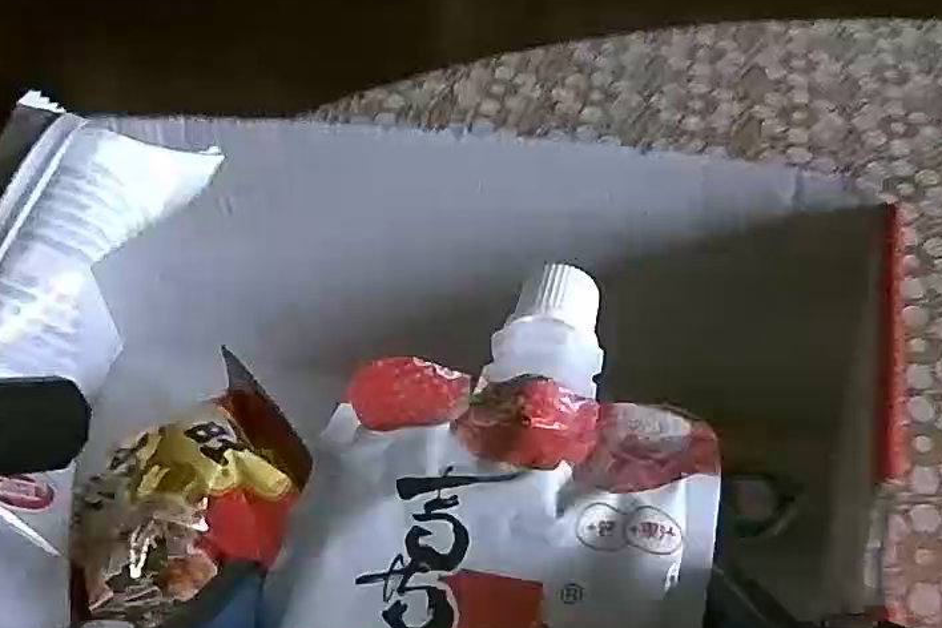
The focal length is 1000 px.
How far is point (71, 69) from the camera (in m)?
1.544
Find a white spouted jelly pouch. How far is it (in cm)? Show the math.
Position in the image: (486, 594)
Edges: (290, 526), (706, 583)
Size in pixels = √((706 - 290)² + (583 - 526)²) = 420 px
Actual size ≈ 5.9 cm
Distance from the camera = focal length × actual size / size in pixels = 1000 × 5.9 / 420 = 14.0 cm
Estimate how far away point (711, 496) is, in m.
0.137
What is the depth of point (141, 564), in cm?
25.3
